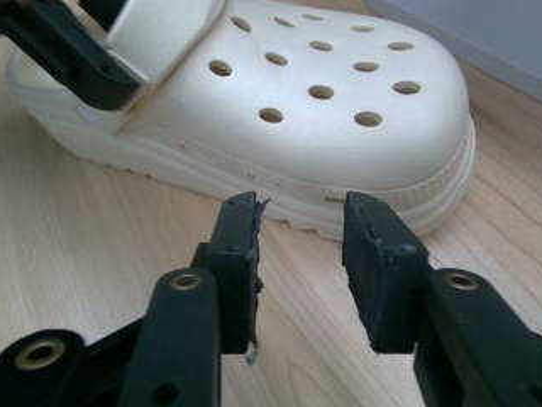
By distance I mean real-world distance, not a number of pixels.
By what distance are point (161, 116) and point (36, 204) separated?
132 mm

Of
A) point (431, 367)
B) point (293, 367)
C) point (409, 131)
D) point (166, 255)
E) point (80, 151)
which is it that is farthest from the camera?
point (80, 151)

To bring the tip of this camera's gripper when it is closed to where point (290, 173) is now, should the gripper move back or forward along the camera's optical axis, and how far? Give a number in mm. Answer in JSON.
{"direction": "forward", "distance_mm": 22}

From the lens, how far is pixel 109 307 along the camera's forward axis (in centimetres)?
18.8

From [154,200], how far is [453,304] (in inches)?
7.10

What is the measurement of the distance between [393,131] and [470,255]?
87 millimetres

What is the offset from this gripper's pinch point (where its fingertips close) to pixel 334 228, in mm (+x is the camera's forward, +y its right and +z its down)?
(60, 21, 5)

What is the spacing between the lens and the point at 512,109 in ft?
0.641

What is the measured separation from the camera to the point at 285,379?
15.7cm

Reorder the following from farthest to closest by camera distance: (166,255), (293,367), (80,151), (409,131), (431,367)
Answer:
(80,151), (166,255), (293,367), (409,131), (431,367)

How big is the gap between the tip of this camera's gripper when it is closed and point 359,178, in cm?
2.6

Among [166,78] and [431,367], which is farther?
[166,78]

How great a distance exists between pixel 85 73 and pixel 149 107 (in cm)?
2.9

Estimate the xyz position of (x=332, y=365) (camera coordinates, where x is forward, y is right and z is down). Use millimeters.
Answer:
(155, 26, 69)

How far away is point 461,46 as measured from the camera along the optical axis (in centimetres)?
21.4

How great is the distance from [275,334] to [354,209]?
3.76 inches

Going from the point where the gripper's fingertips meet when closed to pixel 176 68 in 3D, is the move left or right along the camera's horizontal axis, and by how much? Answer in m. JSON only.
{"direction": "left", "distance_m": 0.042}

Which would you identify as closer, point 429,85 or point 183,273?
point 183,273

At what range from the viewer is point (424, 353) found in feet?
0.241

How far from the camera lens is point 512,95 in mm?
199

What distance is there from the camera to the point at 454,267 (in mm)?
164

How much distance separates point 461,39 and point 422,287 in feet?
0.640

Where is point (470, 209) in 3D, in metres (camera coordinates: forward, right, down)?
(0.175, 0.095, 0.003)

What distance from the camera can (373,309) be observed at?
0.257ft

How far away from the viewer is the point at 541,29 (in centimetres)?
20.4

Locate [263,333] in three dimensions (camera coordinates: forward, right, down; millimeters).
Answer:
(167, -3, 59)

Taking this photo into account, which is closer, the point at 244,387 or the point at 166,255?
the point at 244,387
